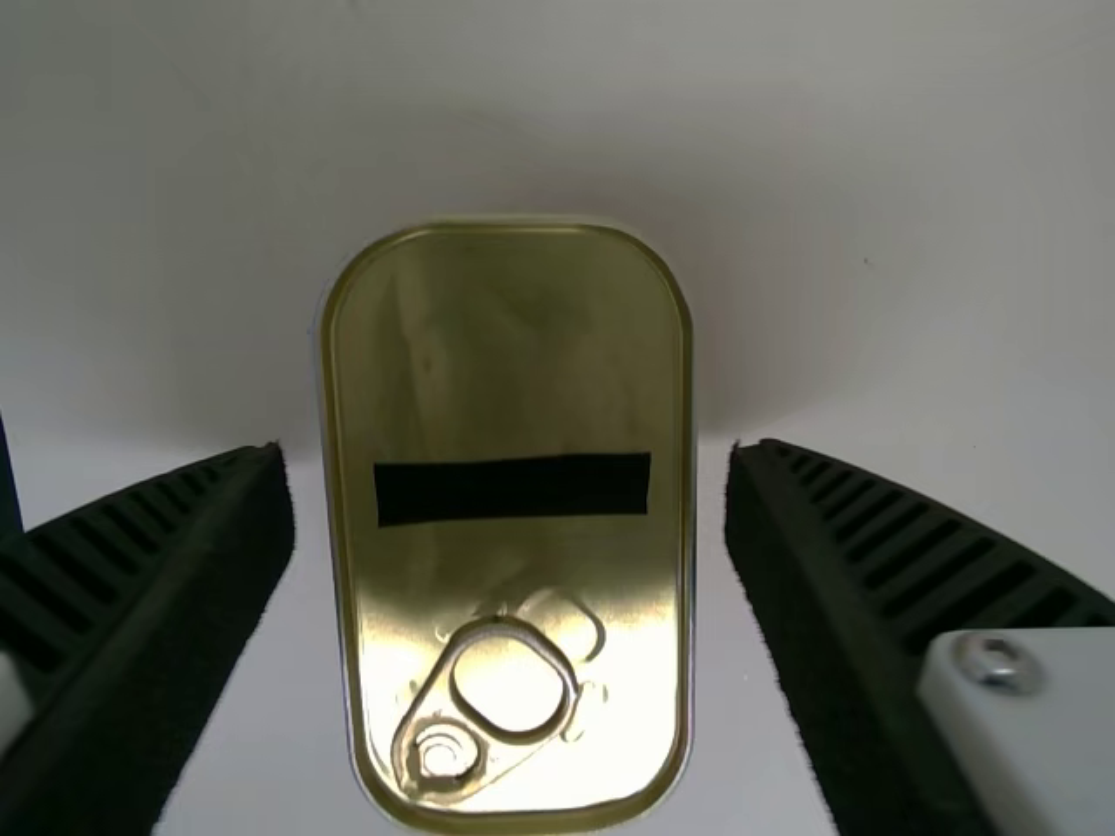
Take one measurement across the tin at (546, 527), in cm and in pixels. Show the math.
Physical size ≈ 5.8 cm
Endpoints: (331, 531), (693, 525)
Apparent size = √((693 - 331)² + (531 - 525)²) = 362 px
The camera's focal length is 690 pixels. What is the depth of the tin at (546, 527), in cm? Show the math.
Depth = focal length × physical size / apparent size = 690 × 5.8 / 362 = 11.1 cm
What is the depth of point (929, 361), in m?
0.157
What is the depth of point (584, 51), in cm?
14.1
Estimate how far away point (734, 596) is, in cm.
16.3
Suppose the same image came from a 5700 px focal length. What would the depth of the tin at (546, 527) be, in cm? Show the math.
Depth = focal length × physical size / apparent size = 5700 × 5.8 / 362 = 91.3 cm
